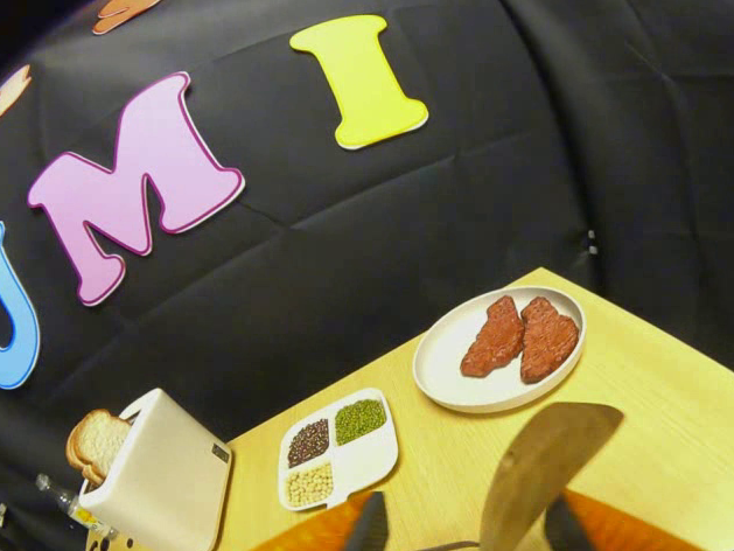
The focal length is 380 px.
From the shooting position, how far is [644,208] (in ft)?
1.89

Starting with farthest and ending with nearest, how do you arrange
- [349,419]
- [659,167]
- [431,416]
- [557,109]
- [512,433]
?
[557,109] > [659,167] > [349,419] > [431,416] > [512,433]

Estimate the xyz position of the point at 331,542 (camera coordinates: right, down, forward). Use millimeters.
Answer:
(-17, 93, 91)

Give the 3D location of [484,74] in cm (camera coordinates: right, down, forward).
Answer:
(18.9, -44.8, 59.9)

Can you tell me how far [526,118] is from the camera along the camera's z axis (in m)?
0.63

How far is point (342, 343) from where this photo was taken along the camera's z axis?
636 millimetres

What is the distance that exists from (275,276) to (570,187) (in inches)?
23.72

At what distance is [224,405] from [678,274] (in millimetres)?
922

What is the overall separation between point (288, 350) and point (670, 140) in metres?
0.79

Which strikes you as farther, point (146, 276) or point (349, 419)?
point (146, 276)

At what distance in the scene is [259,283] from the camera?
589 millimetres

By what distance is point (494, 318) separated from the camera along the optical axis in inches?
17.05

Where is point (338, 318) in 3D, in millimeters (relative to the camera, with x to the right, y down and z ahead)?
(-48, 79, 627)

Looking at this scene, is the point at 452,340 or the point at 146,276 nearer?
the point at 452,340

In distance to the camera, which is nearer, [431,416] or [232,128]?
[431,416]

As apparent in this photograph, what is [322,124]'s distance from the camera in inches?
22.26

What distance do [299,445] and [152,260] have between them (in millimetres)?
397

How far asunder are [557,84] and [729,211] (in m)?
0.43

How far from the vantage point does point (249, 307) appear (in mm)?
592

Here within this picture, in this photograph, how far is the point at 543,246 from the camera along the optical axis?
69.3 cm

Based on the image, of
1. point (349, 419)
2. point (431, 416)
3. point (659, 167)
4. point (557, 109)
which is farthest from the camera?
point (557, 109)

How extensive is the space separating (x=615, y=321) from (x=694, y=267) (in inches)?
16.44

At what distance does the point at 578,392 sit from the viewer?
11.02 inches
